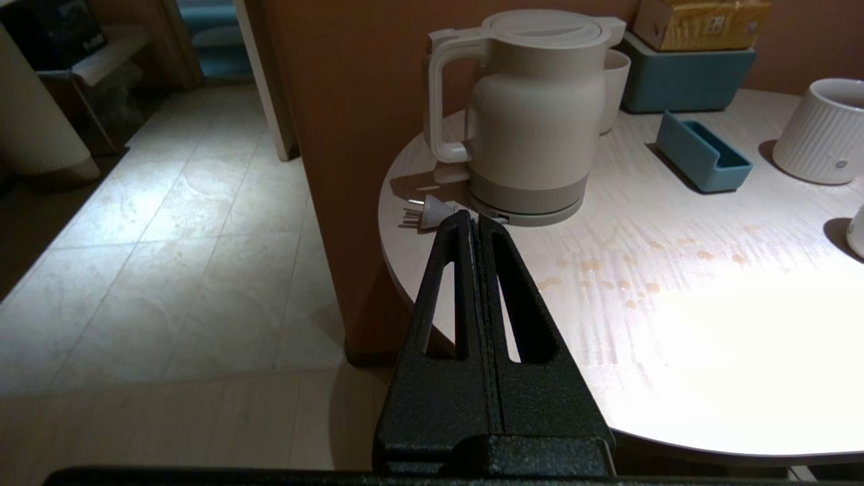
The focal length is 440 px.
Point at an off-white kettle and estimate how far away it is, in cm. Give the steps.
Pixel: (526, 149)
Opposite edges: (426, 103), (599, 125)
Apparent size = √((599 - 426)² + (125 - 103)²) = 174 px
Real size ≈ 17.0 cm
Distance from the camera = focal length · real size / apparent size = 440 · 17.0 / 174 = 43.0 cm
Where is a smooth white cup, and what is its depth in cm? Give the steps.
Pixel: (820, 144)
Opposite edges: (818, 80), (818, 182)
Apparent size = 182 - 80 = 102 px
Real size ≈ 12.2 cm
Distance from the camera = focal length · real size / apparent size = 440 · 12.2 / 102 = 52.6 cm
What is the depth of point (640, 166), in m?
0.573
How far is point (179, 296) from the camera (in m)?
1.363
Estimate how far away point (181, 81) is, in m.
2.416
